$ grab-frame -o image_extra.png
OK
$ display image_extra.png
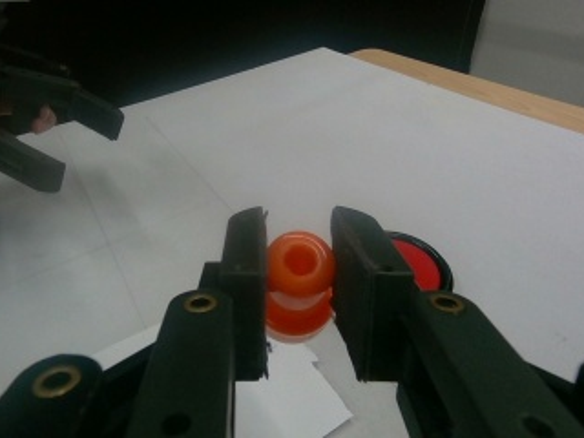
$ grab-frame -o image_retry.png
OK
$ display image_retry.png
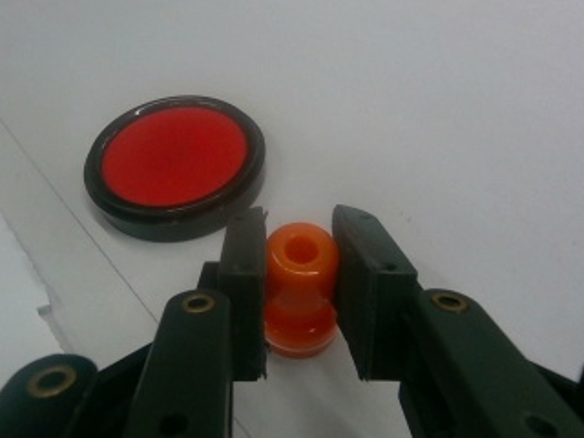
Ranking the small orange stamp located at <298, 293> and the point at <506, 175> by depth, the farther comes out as the point at <506, 175>.
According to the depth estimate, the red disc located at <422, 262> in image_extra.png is 238 mm from the camera.
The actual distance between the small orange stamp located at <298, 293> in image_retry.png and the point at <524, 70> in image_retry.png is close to 184 mm.
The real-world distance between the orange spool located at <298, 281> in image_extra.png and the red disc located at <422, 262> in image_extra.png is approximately 165 mm.
